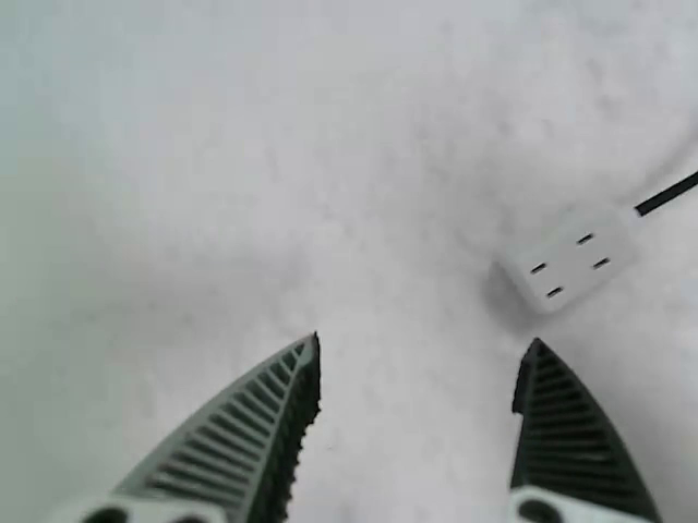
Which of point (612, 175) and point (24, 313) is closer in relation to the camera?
point (612, 175)

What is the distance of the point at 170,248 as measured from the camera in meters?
0.221

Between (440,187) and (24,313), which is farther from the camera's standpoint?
(24,313)

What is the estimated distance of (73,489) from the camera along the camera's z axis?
246 millimetres

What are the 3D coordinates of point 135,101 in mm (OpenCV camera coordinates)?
(-86, -66, 213)

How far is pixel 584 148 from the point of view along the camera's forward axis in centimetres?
19.9

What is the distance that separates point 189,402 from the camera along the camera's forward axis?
0.758ft

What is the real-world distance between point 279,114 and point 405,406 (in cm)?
13.8

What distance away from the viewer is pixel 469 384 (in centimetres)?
21.6

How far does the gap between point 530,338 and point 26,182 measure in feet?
0.758

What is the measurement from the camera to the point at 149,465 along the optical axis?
0.085 metres

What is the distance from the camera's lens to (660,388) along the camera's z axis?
0.210m

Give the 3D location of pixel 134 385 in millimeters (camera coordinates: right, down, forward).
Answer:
(-96, 61, 235)

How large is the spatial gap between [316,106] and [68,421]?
0.191 meters

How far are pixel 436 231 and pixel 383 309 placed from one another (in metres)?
0.041

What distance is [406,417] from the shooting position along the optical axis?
8.67 inches

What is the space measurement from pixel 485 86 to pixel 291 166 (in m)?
0.085

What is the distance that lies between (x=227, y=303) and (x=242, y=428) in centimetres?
13.2

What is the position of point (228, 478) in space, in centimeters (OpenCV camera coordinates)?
(-1.8, 3.8, 8.4)

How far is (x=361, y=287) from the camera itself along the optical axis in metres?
0.215
